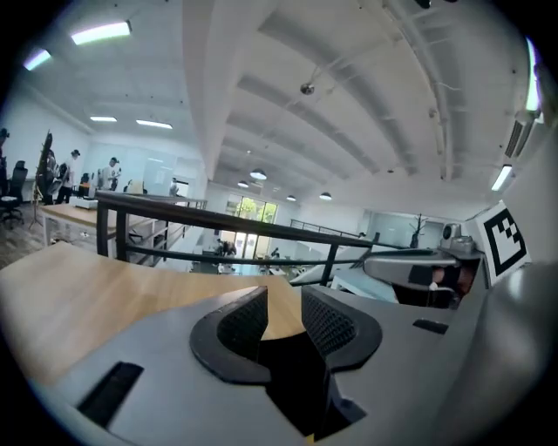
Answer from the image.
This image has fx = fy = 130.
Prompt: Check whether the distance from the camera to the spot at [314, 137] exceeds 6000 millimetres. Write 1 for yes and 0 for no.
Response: 0

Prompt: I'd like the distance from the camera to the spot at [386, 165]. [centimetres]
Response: It's roughly 410.9 centimetres from the lens.

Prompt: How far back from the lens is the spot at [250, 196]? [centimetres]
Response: About 690.3 centimetres from the camera.

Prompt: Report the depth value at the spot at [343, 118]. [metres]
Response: Roughly 2.734 metres from the viewpoint.

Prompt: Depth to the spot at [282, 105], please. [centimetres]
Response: About 270.2 centimetres from the camera.

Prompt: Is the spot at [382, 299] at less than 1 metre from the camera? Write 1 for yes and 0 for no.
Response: 1

